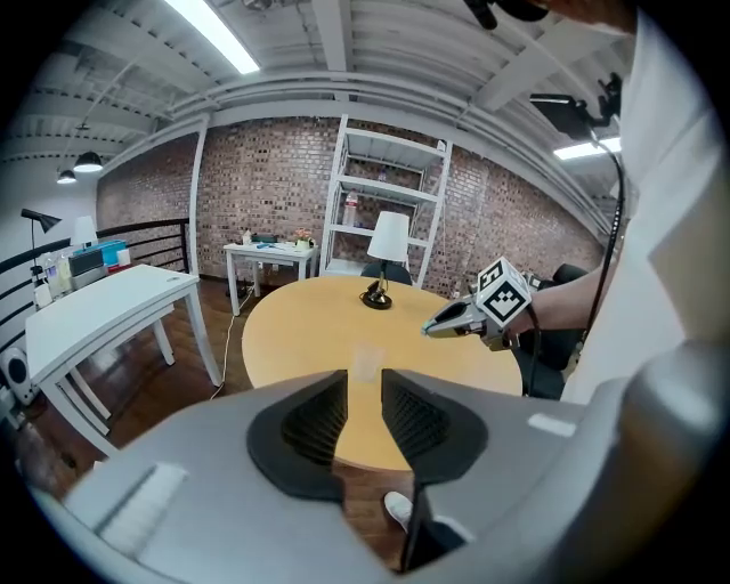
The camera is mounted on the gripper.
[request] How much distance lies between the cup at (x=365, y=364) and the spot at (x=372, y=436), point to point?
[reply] approximately 0.145 m
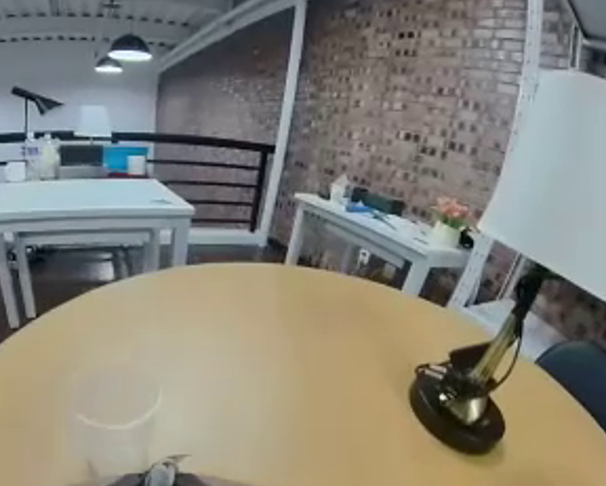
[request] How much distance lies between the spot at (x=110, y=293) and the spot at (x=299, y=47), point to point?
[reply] approximately 3.020 m
